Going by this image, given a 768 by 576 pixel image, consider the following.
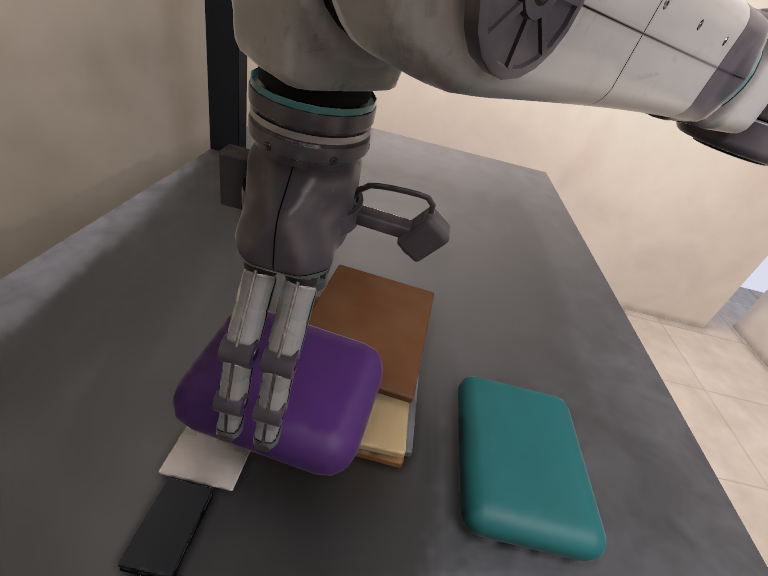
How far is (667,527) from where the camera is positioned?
37.8cm

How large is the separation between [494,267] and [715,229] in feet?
5.858

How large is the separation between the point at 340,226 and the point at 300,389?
15.5cm

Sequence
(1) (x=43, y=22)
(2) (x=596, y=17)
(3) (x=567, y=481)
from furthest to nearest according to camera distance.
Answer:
1. (1) (x=43, y=22)
2. (3) (x=567, y=481)
3. (2) (x=596, y=17)

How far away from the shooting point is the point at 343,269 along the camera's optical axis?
529 millimetres

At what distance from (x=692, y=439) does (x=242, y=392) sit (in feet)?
1.668

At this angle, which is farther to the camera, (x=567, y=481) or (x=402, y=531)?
(x=567, y=481)

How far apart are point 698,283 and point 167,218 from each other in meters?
2.357

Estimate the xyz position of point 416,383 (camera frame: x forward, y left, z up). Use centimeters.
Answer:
(40.2, -3.2, -9.3)

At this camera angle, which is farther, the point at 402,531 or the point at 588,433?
the point at 588,433

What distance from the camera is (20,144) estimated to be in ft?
1.712

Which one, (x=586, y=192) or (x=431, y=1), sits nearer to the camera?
(x=431, y=1)

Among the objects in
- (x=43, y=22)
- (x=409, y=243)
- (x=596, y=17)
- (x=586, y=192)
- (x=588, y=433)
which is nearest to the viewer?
(x=596, y=17)

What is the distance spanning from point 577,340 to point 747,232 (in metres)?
1.907

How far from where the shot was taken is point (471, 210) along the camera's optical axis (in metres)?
0.870

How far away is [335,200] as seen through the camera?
203 millimetres

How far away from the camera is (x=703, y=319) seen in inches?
84.67

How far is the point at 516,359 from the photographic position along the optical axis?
0.521 m

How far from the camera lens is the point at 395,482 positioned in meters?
0.358

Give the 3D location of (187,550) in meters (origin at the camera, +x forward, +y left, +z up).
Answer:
(0.288, 0.137, -0.183)

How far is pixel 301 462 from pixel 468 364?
25.7 centimetres

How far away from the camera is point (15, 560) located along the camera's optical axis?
0.264 m

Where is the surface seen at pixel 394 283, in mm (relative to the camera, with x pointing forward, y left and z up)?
(527, -13, 6)
